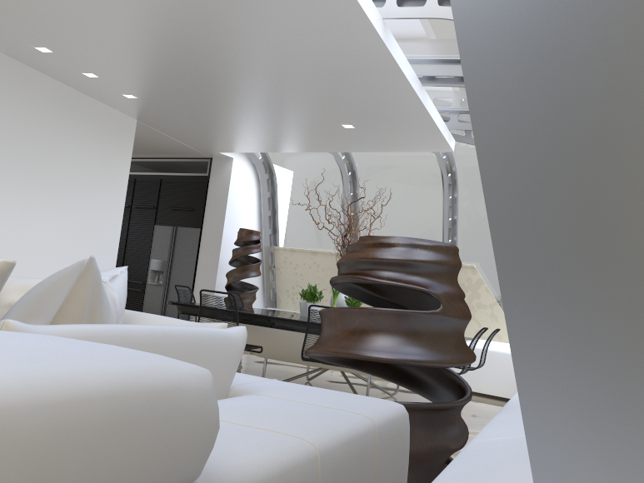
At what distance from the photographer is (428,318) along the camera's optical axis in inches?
105

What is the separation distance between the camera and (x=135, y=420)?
30.6 inches

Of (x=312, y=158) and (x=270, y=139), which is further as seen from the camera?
(x=312, y=158)

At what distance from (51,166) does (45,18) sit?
2.28 m

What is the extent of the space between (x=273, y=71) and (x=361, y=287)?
12.7 feet

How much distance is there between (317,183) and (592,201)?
11.0 m

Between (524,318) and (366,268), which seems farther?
(366,268)

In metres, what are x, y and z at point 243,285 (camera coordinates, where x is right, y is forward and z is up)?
(-1.14, 10.70, -0.64)

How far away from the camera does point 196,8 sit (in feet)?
17.4

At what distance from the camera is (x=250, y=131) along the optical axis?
30.0ft

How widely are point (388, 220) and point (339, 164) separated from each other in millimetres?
1082

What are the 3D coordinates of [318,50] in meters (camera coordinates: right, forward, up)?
(-0.03, 5.88, 1.50)

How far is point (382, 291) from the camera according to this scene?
10.5ft

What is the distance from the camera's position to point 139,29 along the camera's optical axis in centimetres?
590

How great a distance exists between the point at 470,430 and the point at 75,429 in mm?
6231

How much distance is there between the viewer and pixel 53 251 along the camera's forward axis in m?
8.02

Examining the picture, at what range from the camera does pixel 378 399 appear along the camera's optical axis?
87.1 inches

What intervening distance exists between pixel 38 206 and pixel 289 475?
7.14m

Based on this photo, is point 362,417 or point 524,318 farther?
point 362,417

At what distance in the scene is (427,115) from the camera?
7.37m

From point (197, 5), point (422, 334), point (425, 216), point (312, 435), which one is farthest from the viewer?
point (425, 216)

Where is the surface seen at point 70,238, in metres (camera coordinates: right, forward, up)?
(-2.86, 8.27, 0.03)

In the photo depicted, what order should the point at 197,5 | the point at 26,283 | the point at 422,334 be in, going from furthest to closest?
the point at 197,5
the point at 422,334
the point at 26,283
